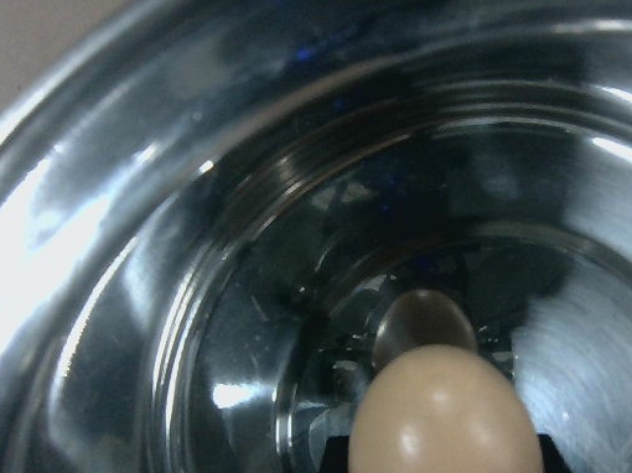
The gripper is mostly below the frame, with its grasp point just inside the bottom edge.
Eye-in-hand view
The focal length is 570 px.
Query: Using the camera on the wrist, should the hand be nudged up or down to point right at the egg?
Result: Up
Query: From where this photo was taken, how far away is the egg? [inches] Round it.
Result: Around 5 inches
